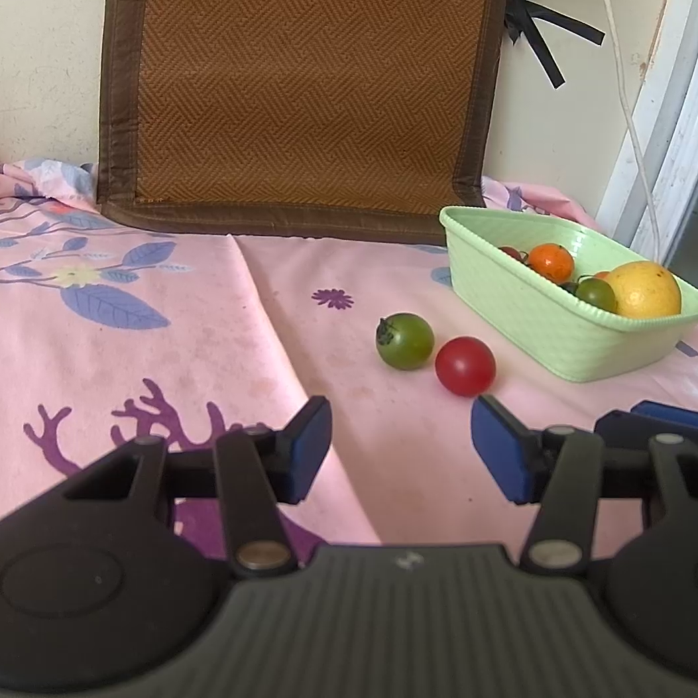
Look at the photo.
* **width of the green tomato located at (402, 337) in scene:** 28mm
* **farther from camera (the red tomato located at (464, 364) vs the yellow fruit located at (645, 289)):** The yellow fruit
